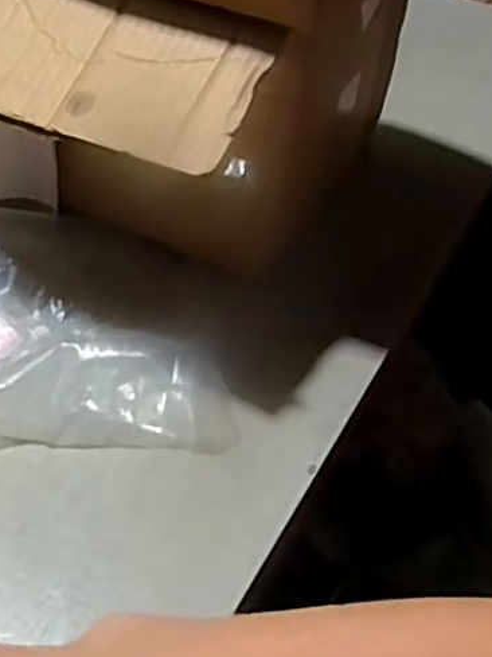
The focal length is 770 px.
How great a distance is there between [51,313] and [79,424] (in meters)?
0.084

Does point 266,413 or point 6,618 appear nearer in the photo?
point 6,618

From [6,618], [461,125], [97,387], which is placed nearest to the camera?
[6,618]

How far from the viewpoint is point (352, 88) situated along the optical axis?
1.775 ft

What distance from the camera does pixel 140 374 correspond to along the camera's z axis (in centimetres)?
47.1

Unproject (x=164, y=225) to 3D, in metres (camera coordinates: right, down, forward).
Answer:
(-0.056, -0.071, 0.521)

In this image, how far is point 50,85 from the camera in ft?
1.396

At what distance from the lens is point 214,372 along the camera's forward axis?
485 mm

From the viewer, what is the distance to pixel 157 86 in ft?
1.355

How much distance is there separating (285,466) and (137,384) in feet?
0.329

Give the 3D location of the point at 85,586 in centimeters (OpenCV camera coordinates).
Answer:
(-8.1, 12.8, 39.1)

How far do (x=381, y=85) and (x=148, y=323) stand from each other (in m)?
0.281

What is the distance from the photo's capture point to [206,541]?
418mm

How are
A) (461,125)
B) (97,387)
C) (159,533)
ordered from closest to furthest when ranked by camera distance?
(159,533), (97,387), (461,125)

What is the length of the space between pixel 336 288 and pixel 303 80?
0.610ft

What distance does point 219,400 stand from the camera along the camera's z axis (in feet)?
1.550

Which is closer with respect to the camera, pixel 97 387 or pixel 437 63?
pixel 97 387

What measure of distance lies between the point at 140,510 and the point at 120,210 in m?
0.219

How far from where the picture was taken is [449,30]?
749 mm

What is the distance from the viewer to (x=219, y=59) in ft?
1.360

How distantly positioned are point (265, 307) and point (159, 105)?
177 mm

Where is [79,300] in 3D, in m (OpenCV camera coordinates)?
(-0.112, -0.019, 0.507)

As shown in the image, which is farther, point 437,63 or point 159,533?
point 437,63
